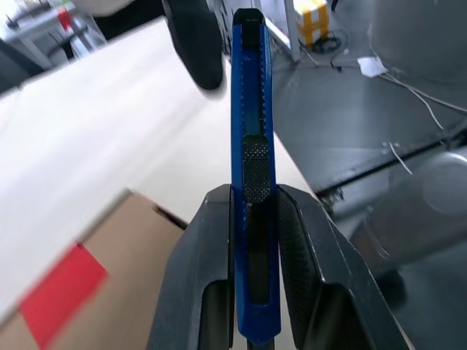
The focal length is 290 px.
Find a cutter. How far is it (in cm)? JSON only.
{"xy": [252, 139], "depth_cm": 10.1}
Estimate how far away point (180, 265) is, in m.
0.063
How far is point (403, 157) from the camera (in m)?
0.902
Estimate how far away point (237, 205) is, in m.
0.095
